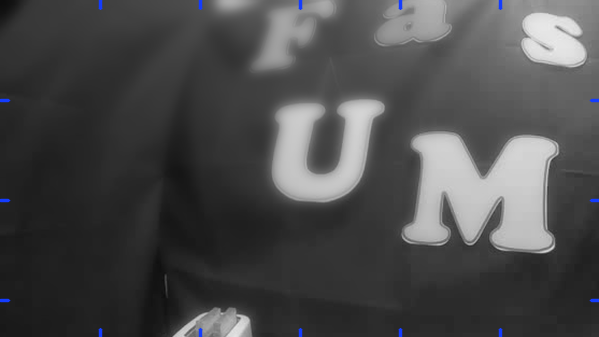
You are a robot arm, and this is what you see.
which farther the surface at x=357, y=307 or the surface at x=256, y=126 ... the surface at x=256, y=126
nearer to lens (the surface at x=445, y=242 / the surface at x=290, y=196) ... the surface at x=445, y=242
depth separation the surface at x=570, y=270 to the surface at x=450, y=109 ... 22.2 cm
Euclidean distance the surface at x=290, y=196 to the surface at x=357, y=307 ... 37.9 cm
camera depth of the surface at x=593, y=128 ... 62.2 cm
